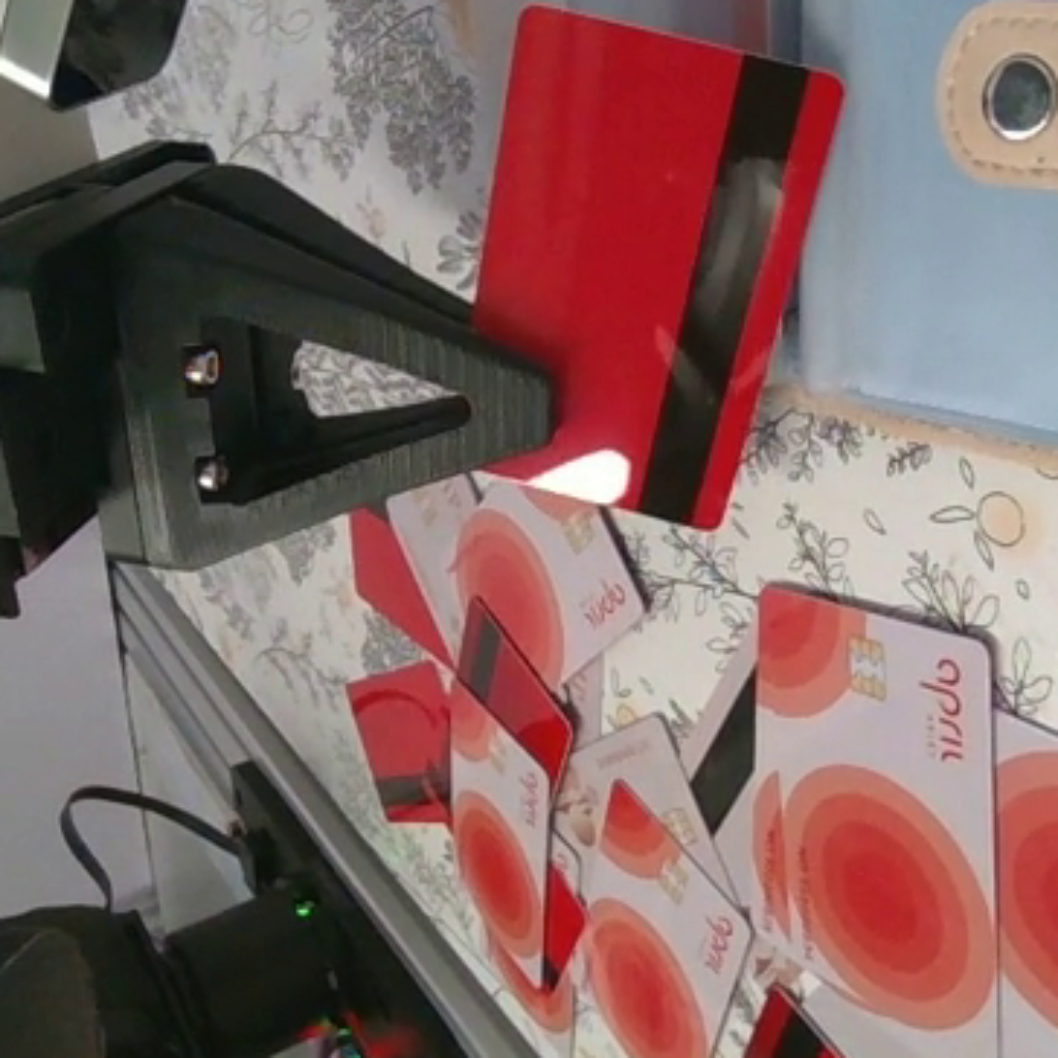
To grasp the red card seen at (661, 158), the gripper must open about 53 mm.
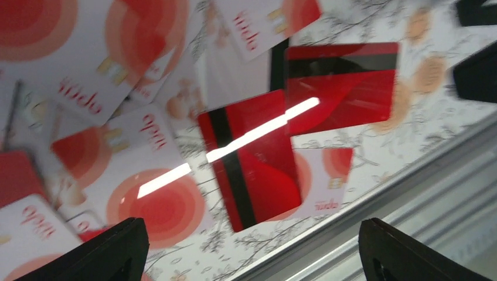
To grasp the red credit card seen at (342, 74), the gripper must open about 54 mm.
